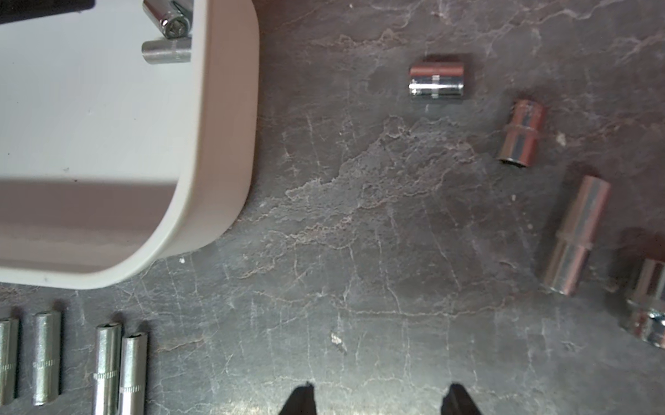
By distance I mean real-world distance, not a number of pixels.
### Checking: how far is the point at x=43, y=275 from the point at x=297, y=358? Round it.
11 cm.

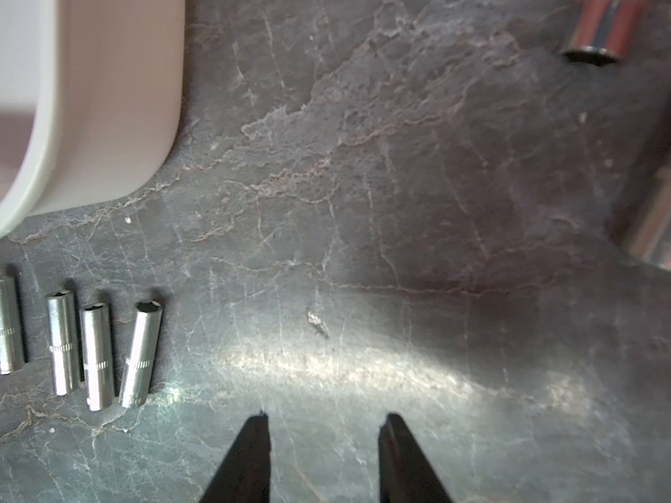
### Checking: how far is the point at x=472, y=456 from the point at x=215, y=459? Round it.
11 cm.

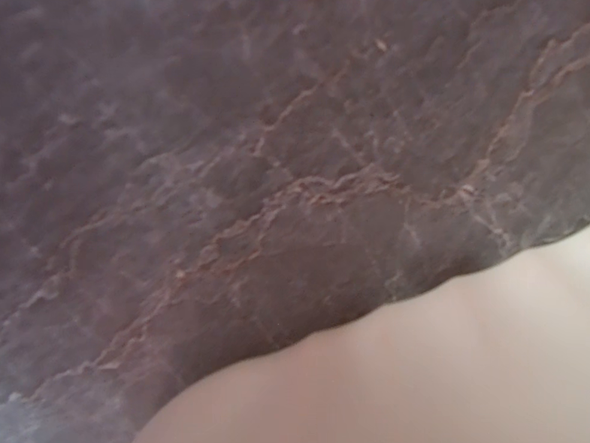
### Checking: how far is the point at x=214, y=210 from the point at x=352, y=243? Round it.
3 cm.

